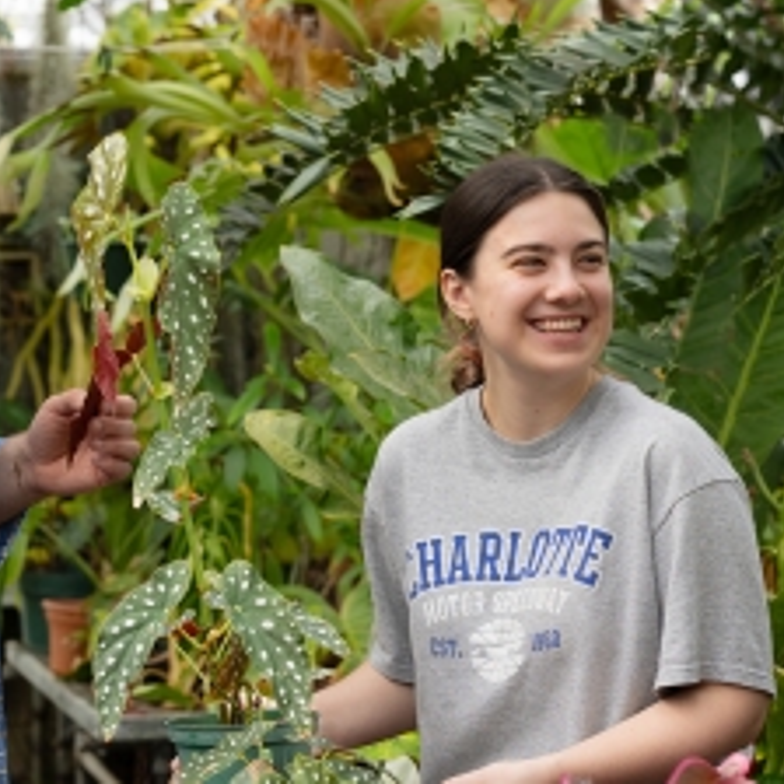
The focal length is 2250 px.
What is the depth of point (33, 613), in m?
5.119
